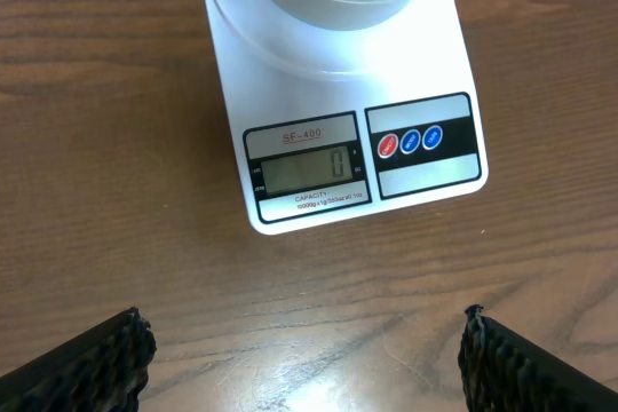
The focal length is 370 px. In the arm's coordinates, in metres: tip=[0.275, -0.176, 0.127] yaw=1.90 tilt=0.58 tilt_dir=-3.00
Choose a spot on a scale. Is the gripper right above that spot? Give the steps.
Scale: at (350, 101)
Spot straight below the gripper: (281, 285)
Gap right in the picture ≈ 0.038 m
Gap up in the picture ≈ 0.110 m
Picture right, in the arm's axes = (cos(yaw), sin(yaw)) = (cos(1.90), sin(1.90)) = (-0.323, 0.946)
Picture up, in the arm's axes = (-sin(yaw), cos(yaw)) = (-0.946, -0.323)
Move = gap right * picture right + gap up * picture up = 0.038 * (-0.323, 0.946) + 0.110 * (-0.946, -0.323) = (-0.116, 0.000) m
Target = tip + move = (0.275, -0.176) + (-0.116, 0.000) = (0.159, -0.176) m
Length of the move = sqrt((-0.116)^2 + 0.000^2) = 0.116 m
Lined up (within 0.02 m)? 0.116 >= 0.02, so no
